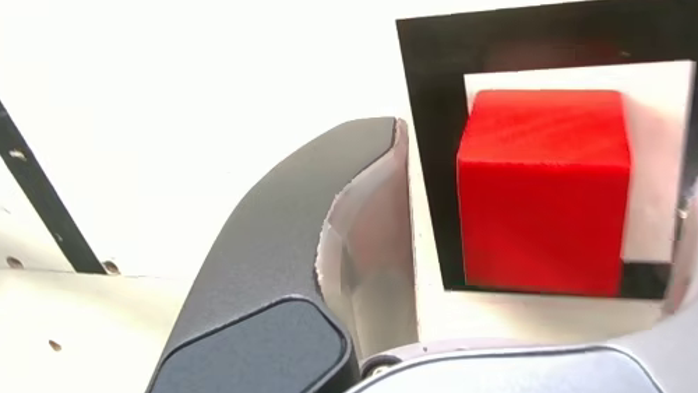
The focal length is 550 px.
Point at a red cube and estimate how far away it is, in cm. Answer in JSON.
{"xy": [543, 162], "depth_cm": 12.7}
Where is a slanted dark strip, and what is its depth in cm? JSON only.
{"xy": [17, 165], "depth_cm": 23.7}
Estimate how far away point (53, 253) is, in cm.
26.6
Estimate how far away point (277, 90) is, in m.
0.181
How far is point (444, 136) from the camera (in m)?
0.174
